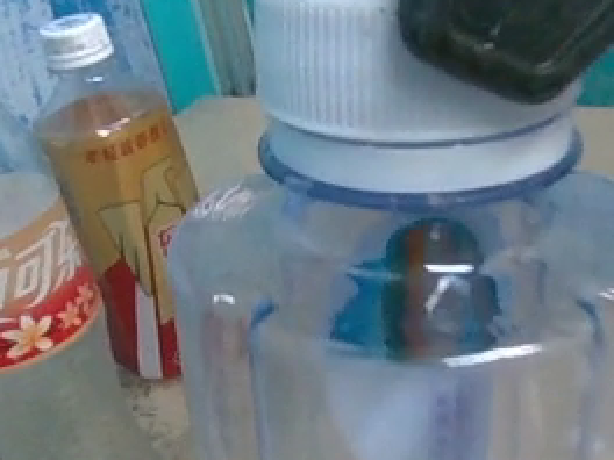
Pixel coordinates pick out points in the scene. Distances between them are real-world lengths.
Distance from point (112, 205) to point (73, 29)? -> The distance is about 8.1 centimetres.
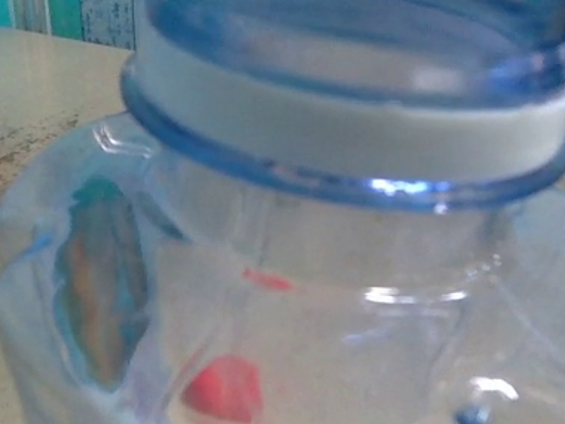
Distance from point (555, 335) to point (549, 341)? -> The distance is about 1.0 centimetres.
